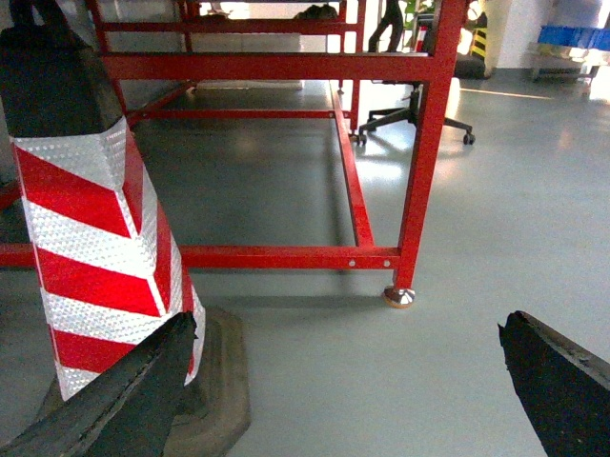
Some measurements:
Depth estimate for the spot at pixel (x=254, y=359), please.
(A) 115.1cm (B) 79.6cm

(B) 79.6cm

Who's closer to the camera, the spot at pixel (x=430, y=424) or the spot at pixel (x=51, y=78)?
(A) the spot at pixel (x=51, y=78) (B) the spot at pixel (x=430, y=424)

(A) the spot at pixel (x=51, y=78)

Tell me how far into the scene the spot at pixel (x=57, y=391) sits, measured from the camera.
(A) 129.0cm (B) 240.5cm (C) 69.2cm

(C) 69.2cm

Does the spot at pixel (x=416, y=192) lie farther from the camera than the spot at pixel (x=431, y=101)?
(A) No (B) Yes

(B) Yes

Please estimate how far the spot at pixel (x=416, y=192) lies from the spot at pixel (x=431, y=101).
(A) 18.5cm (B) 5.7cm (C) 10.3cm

(A) 18.5cm

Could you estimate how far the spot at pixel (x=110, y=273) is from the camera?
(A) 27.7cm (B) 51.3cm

(B) 51.3cm

